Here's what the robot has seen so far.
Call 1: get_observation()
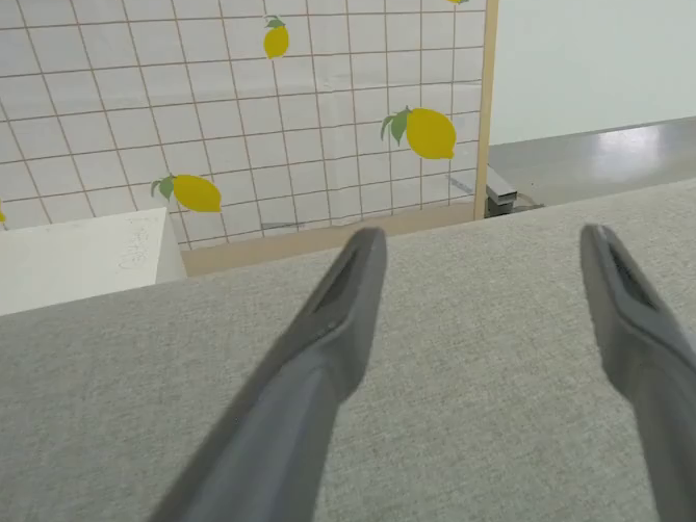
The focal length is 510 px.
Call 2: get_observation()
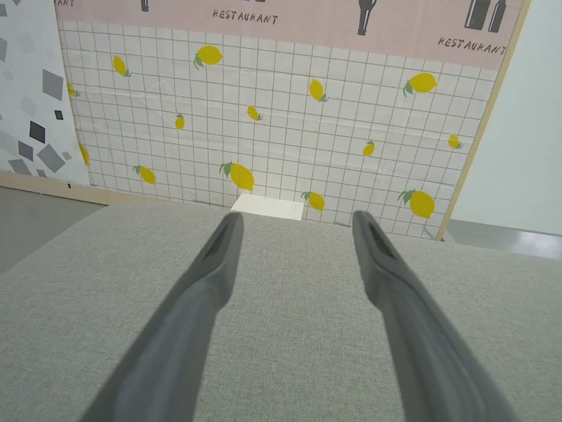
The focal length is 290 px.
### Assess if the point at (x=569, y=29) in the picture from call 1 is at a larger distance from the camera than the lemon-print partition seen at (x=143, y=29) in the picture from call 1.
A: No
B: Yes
B

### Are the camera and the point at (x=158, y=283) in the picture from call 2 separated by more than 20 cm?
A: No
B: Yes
B

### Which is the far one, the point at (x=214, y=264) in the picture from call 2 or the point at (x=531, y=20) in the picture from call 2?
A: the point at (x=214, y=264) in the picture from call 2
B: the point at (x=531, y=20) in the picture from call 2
B

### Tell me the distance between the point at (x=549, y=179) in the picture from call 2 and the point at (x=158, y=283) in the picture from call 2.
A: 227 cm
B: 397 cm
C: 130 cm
C

